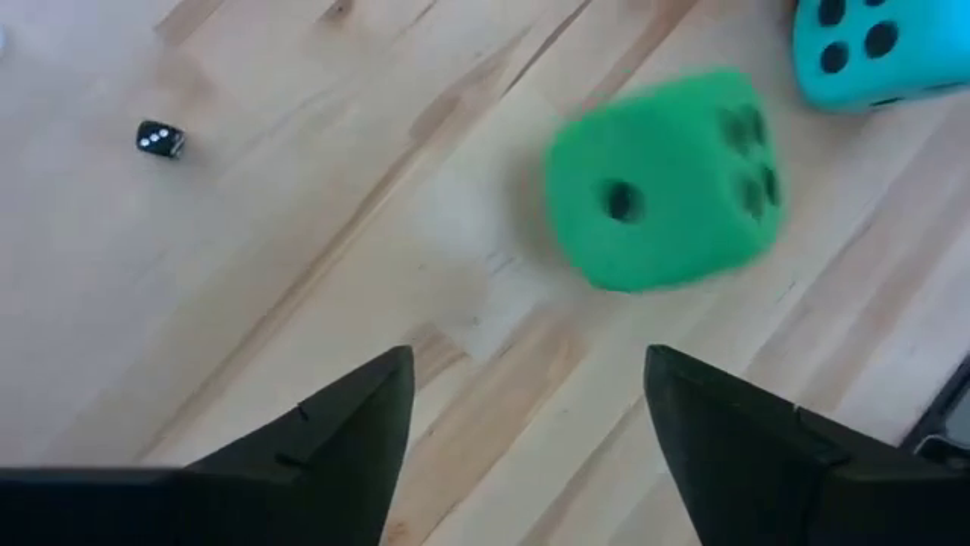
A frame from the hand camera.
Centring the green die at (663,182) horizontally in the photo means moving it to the left.
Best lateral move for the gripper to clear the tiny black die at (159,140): right.
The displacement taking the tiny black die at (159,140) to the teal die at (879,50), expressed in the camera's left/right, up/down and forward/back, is 34.1 cm right, 5.7 cm up and 3.9 cm forward.
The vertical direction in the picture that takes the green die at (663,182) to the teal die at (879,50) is up.
